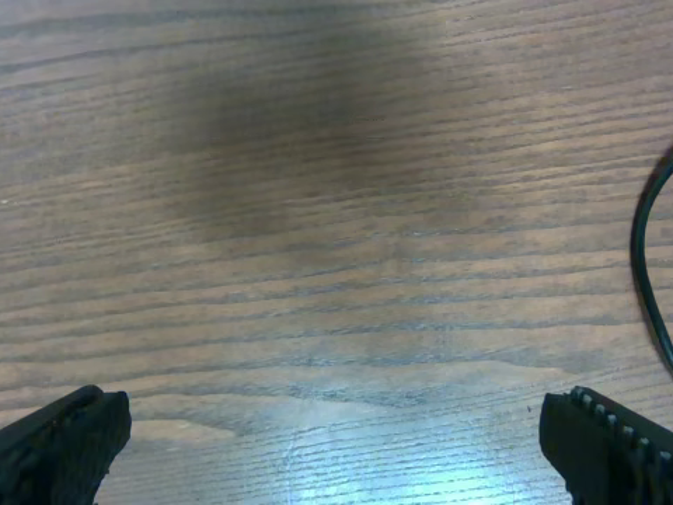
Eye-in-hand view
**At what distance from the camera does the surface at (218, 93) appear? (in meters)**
approx. 0.230 m

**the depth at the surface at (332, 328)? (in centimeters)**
approx. 22.1 cm

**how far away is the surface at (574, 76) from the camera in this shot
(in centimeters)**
approx. 22.3 cm

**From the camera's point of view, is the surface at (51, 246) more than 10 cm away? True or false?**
true

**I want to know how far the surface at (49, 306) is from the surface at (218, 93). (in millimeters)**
approx. 137 mm

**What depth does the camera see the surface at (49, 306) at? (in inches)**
approx. 9.0 in

